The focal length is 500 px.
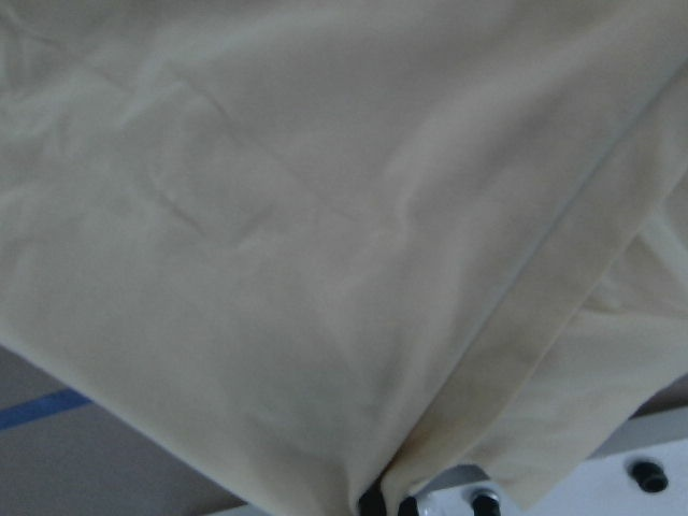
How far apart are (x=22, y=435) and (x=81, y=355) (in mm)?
94

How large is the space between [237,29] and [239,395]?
0.422ft

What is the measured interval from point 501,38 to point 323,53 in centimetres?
5.9

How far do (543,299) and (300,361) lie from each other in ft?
0.278

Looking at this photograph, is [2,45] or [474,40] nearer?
[474,40]

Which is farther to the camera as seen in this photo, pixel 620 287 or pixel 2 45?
pixel 2 45

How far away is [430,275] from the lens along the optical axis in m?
0.168

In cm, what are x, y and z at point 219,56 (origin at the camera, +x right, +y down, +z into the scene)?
(-4.5, -7.1, 17.6)

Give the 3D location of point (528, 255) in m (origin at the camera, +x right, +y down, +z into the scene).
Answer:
(0.061, 0.000, 0.166)

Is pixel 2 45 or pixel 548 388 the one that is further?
pixel 2 45

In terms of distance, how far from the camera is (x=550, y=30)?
160 mm

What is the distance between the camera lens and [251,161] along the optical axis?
0.178 m

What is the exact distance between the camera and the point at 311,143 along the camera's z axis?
17.5 centimetres

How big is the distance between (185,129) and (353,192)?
0.066 m

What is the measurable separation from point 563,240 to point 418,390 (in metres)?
0.070

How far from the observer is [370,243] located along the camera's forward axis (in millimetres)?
172

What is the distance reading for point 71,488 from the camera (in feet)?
0.807

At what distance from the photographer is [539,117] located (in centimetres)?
16.3

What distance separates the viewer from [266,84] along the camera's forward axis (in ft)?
0.574

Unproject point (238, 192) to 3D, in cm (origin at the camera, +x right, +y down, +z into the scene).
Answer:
(-3.9, -2.3, 17.9)

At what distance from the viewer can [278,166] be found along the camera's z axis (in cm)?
17.7
